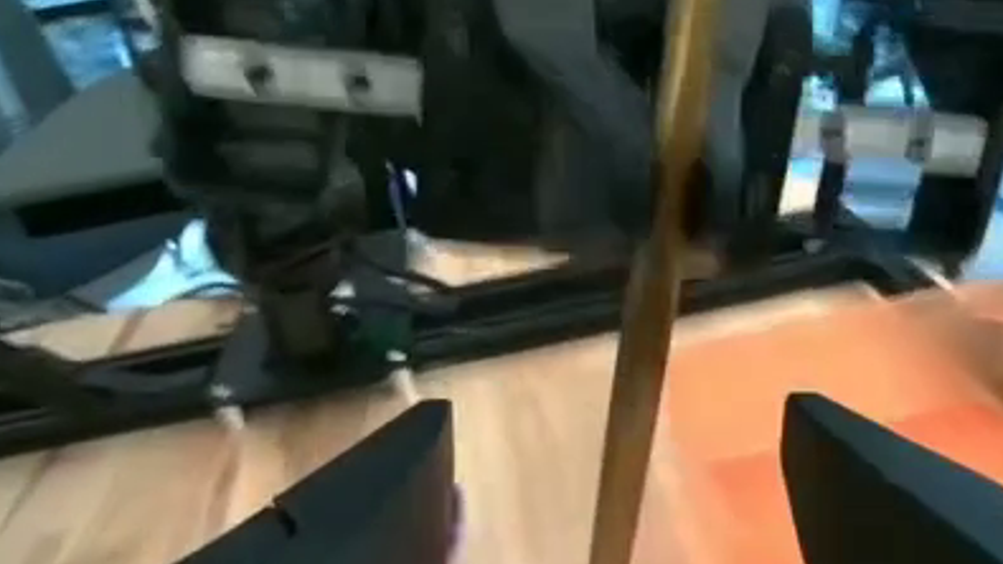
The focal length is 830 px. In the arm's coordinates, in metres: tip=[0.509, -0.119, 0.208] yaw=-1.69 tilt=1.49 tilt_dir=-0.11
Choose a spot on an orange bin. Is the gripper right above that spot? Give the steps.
Orange bin: pixel (966, 364)
Spot straight below the gripper: below the picture
Error right in the picture ≈ 0.181 m
Error up in the picture ≈ 0.270 m
Picture right, in the arm's axes = (cos(yaw), sin(yaw)) = (cos(-1.69), sin(-1.69)) = (-0.119, -0.993)
Picture up, in the arm's axes = (-sin(yaw), cos(yaw)) = (0.993, -0.119)
Move = error right × picture right + error up × picture up = 0.181 × (-0.119, -0.993) + 0.270 × (0.993, -0.119) = (0.247, -0.212) m
Goal = tip + move = (0.509, -0.119) + (0.247, -0.212) = (0.756, -0.331) m
Distance to move = √(0.247² + (-0.212)²) = 0.326 m
Lined up (within 0.02 m)? 0.326 ≥ 0.02, so no
